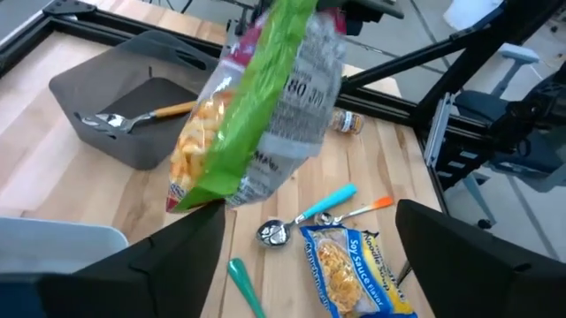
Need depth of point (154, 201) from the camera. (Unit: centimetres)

about 36.5 cm

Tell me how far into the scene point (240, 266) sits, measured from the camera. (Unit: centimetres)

about 34.4 cm

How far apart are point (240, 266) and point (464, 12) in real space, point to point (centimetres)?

about 464.5 cm

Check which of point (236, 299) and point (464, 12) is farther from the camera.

point (464, 12)

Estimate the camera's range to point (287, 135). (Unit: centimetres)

about 10.7 cm

